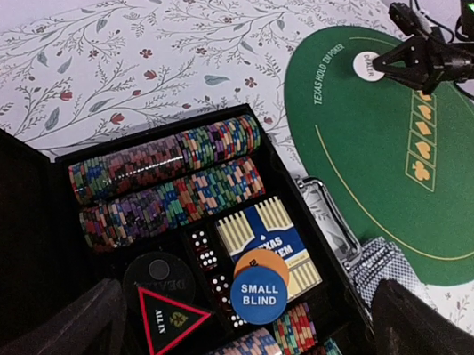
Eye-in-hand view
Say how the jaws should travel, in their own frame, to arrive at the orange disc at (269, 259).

2 cm to the right, 10 cm down, 12 cm forward.

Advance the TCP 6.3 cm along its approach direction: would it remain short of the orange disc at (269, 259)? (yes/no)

Yes.

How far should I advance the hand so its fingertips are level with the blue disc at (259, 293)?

9 cm.

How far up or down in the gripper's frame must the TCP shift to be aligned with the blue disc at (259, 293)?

11 cm down.

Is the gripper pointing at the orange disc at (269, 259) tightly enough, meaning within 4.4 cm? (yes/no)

No.

